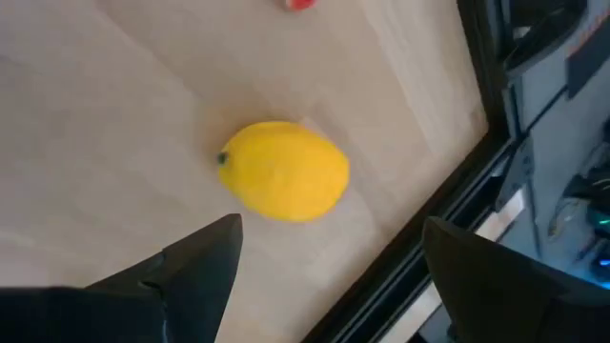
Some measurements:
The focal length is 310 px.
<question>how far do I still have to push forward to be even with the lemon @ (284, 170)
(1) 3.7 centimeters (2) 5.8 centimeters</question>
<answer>(1)</answer>
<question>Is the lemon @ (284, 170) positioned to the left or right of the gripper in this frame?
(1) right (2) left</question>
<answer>(2)</answer>
